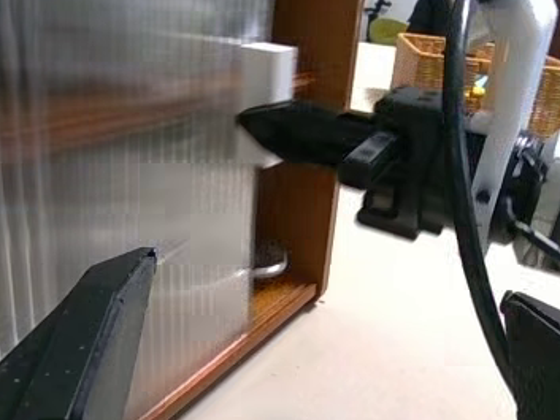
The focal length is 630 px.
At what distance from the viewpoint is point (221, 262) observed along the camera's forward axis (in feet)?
1.111

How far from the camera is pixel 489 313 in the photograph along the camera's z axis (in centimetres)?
18.5

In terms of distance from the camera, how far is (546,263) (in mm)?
253

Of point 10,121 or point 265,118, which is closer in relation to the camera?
point 10,121

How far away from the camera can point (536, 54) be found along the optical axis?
0.222 meters

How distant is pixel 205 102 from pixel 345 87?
0.140 metres

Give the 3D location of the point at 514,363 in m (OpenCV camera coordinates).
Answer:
(0.040, 0.026, 0.104)

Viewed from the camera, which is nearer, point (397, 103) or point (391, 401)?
point (397, 103)

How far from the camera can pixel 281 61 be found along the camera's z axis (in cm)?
29.7

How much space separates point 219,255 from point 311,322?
0.464 ft

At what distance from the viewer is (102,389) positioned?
75mm

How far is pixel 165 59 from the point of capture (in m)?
0.257

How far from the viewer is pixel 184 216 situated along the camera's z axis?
0.971ft

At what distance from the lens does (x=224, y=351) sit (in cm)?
37.3

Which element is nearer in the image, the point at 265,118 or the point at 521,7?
the point at 521,7

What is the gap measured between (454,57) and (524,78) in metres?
0.042

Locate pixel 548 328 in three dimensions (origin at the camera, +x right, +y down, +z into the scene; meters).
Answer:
(0.040, 0.018, 0.092)

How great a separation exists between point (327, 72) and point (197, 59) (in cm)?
14.6

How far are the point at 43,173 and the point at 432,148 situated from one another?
14.8 cm

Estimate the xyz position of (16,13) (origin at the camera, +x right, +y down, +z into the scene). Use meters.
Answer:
(-0.081, -0.061, 0.196)

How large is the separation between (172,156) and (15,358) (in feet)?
0.677
